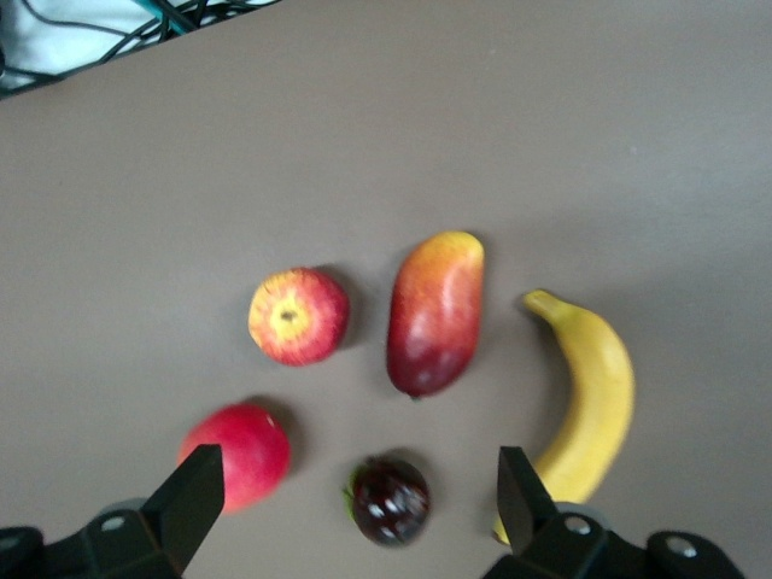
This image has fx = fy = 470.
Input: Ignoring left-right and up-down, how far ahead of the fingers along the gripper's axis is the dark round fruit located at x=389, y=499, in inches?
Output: 6.1 in
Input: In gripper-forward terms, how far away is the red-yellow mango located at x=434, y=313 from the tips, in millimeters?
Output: 152 mm
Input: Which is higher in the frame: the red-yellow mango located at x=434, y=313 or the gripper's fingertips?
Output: The red-yellow mango located at x=434, y=313
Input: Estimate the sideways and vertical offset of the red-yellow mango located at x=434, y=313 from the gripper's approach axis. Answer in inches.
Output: Right: 1.6 in, up: 1.4 in
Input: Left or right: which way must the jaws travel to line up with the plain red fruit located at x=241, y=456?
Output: Left
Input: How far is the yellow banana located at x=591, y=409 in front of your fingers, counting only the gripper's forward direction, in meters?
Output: 0.160 m
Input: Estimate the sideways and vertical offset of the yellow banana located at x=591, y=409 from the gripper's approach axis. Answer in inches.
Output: Right: 6.0 in, down: 1.3 in
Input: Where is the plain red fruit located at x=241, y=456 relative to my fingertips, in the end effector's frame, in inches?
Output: Left: 3.7 in, down: 2.6 in, forward: 6.2 in
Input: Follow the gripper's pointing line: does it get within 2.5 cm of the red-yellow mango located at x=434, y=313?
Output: Nope
